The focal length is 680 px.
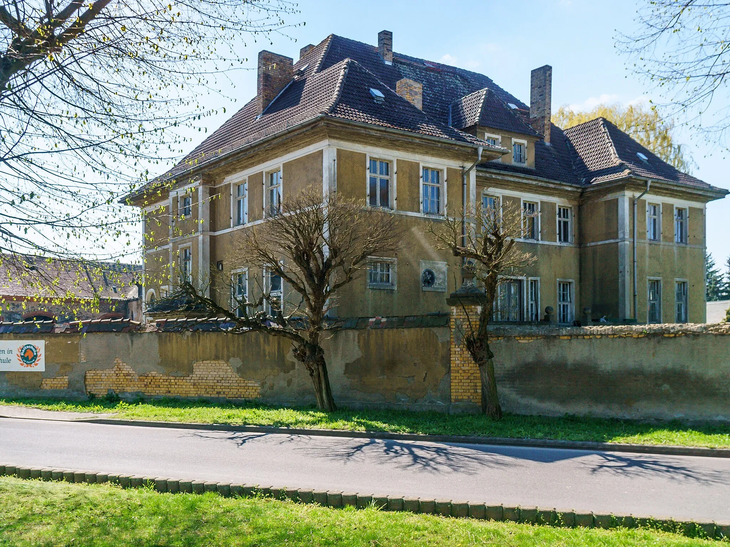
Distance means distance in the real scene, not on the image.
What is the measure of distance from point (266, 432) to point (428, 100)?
61.8 feet

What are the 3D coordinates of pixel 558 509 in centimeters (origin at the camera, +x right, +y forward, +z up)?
(196, 692, -241)

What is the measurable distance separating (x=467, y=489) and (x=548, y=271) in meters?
22.7

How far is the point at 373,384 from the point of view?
1722 cm

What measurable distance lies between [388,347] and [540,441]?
5.28 meters

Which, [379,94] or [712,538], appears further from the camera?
[379,94]

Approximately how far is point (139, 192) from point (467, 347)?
8483 millimetres

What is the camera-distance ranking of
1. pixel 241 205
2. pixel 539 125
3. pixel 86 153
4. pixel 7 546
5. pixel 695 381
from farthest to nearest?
pixel 539 125 → pixel 241 205 → pixel 695 381 → pixel 86 153 → pixel 7 546

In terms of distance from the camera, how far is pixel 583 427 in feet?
45.5

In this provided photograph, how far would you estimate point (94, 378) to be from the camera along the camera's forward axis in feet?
68.3

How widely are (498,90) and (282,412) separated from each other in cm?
2407

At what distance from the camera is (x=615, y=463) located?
34.9 feet

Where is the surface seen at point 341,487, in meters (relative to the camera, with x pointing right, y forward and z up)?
(-0.30, 8.57, -2.70)

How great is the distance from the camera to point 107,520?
22.5 feet

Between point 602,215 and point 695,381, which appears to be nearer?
point 695,381

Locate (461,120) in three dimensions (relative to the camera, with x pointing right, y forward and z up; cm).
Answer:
(407, 2866, 647)

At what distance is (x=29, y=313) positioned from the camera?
40.9 metres

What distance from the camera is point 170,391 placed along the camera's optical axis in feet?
64.8

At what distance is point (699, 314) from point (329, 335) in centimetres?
2198

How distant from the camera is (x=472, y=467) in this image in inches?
400

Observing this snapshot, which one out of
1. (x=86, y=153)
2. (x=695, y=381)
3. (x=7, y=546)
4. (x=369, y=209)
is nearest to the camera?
(x=7, y=546)

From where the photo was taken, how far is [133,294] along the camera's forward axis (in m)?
45.7

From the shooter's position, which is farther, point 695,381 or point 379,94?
point 379,94
